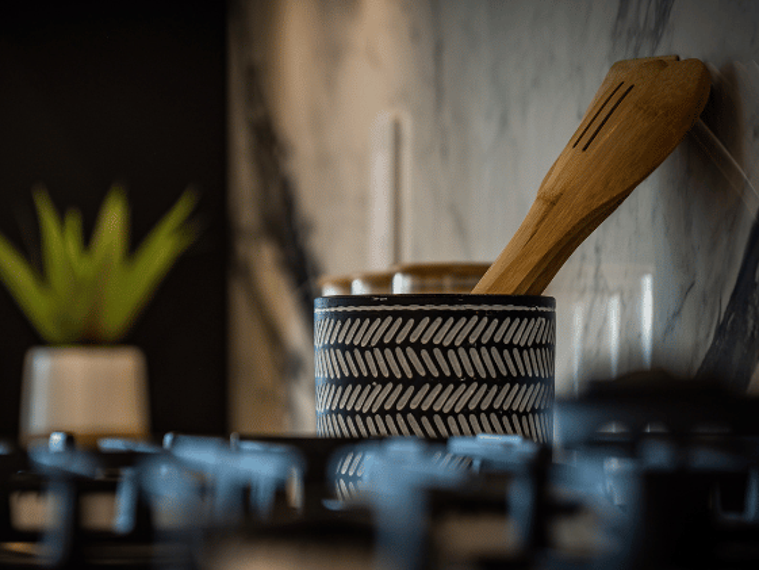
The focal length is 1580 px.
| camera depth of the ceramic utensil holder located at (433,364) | 31.3 inches |
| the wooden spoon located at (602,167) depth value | 32.3 inches |
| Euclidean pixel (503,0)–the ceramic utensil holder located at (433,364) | 14.0 inches |
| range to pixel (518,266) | 32.4 inches |
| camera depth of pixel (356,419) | 31.7 inches |
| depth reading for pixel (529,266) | 32.3 inches |
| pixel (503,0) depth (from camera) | 41.4 inches |
